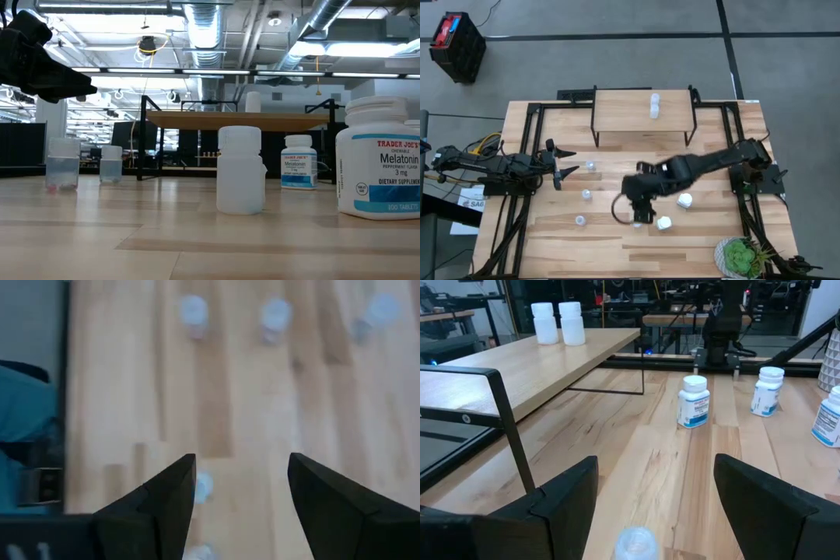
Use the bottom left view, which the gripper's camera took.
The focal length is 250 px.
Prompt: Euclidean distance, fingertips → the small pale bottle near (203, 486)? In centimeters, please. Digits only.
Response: 23.3

